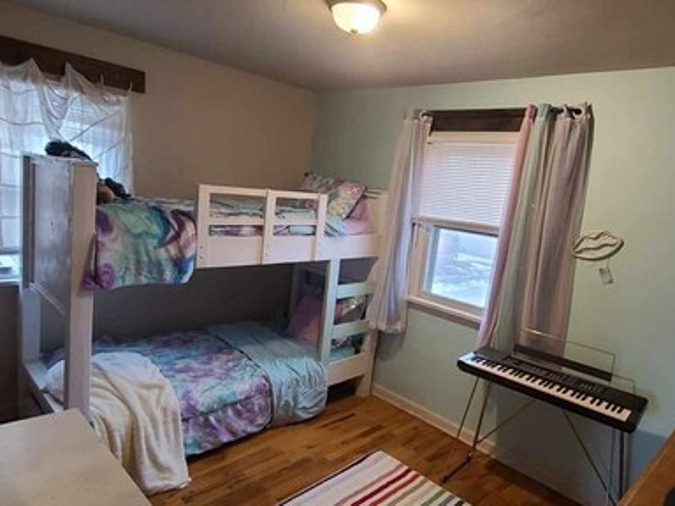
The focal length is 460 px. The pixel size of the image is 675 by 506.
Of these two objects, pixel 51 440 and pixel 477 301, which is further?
pixel 477 301

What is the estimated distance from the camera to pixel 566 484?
2244 millimetres

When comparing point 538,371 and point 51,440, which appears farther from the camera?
point 538,371

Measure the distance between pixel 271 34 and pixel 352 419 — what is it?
2238mm

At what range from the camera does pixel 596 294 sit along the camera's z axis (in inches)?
84.0

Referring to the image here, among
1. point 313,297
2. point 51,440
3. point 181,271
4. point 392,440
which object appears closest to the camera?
point 51,440

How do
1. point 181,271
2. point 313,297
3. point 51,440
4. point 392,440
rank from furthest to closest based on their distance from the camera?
point 313,297 → point 392,440 → point 181,271 → point 51,440

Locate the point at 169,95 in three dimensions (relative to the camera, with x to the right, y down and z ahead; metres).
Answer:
(-0.98, -0.94, 2.80)

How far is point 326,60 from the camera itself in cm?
255

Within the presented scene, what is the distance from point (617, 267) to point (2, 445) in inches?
92.1

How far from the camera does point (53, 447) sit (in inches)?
45.2

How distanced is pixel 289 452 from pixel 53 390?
115 cm

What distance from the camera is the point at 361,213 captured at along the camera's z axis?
300 cm

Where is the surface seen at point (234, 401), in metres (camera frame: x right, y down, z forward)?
(-0.53, 0.78, 2.45)

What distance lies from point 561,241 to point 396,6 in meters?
1.36

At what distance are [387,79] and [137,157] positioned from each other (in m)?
1.55

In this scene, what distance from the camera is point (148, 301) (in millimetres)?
2954

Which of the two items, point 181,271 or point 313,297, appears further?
point 313,297

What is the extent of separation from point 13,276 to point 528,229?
2685 mm

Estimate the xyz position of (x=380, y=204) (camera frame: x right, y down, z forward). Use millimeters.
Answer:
(292, -315, 2951)

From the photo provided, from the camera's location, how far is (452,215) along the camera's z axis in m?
2.72

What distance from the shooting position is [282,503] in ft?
6.85

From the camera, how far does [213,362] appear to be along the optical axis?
265 centimetres
